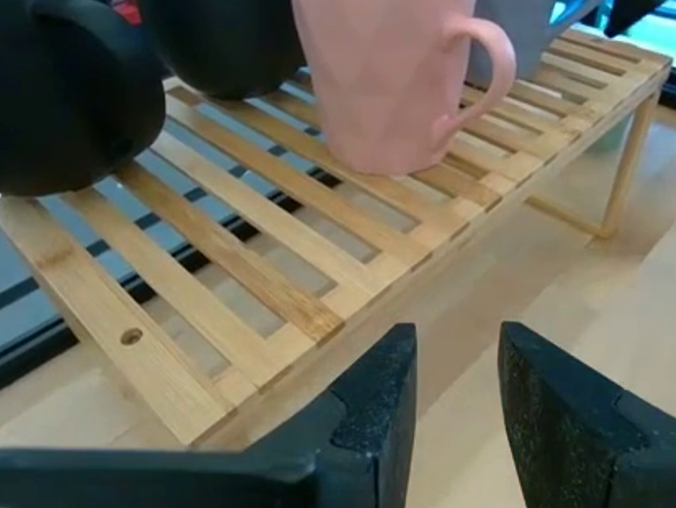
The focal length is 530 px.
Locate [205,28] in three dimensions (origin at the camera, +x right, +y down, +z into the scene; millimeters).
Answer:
(-72, -124, 300)

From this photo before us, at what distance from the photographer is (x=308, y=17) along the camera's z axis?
0.236 metres

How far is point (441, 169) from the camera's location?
0.914 ft

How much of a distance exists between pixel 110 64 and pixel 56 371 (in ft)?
0.877

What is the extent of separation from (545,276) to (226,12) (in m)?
0.315

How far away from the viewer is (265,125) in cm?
32.0

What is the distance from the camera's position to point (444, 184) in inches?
10.59

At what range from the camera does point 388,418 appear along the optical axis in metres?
0.066

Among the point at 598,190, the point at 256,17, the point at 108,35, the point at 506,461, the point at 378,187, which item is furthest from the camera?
the point at 598,190

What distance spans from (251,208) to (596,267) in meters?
0.317

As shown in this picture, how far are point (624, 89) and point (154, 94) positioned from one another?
0.933 feet

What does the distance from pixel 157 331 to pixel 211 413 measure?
0.046 m

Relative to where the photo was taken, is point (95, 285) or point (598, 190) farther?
point (598, 190)

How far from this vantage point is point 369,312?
220mm

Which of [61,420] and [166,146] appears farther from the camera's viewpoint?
[61,420]

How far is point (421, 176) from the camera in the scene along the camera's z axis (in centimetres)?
27.5

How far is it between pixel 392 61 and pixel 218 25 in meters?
0.119

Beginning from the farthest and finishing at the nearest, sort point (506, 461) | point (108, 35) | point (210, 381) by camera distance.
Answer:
1. point (506, 461)
2. point (108, 35)
3. point (210, 381)

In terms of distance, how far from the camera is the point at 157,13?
30.9 centimetres

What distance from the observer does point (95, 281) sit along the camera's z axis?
241 millimetres

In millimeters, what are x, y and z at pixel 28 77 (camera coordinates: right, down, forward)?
(-126, -73, 234)

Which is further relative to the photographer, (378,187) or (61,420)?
(61,420)

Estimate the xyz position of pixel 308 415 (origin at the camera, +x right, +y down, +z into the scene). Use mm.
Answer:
(-4, 20, 68)
